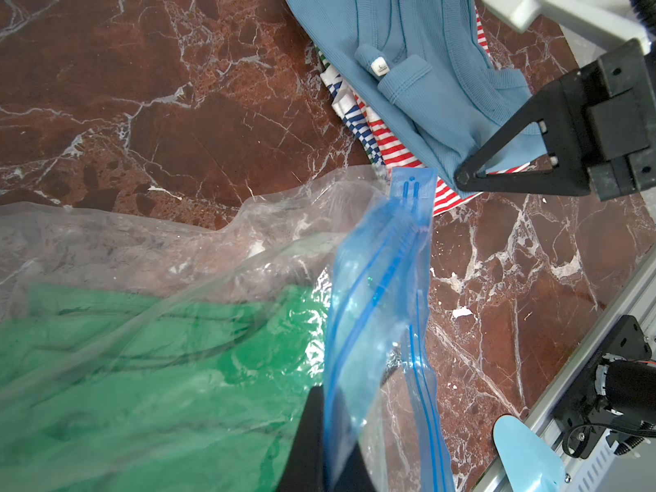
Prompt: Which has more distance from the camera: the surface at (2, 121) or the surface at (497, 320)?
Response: the surface at (497, 320)

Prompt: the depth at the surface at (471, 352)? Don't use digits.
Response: thirty-two centimetres

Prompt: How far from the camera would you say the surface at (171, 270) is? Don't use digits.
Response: twenty-three centimetres

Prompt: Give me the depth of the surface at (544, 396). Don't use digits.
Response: thirty-five centimetres

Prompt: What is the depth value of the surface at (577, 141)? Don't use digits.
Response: sixteen centimetres

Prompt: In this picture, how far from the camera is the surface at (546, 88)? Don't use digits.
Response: sixteen centimetres

